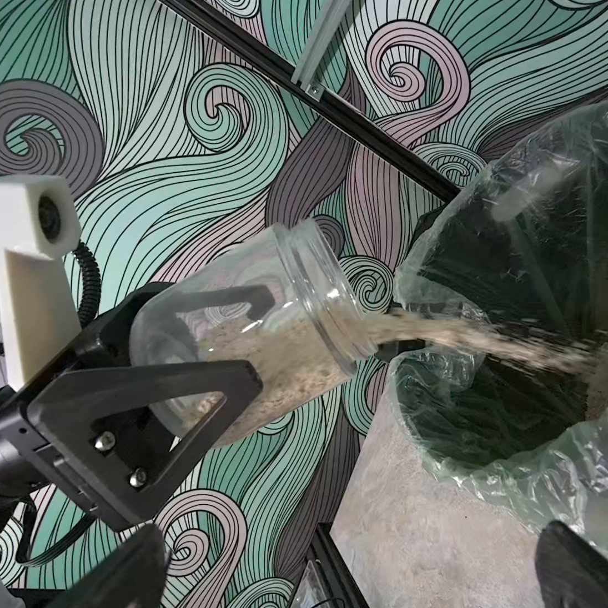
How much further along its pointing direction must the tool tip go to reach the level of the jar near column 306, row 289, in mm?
87 mm.
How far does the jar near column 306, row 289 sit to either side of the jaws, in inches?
0.6 in to the left.
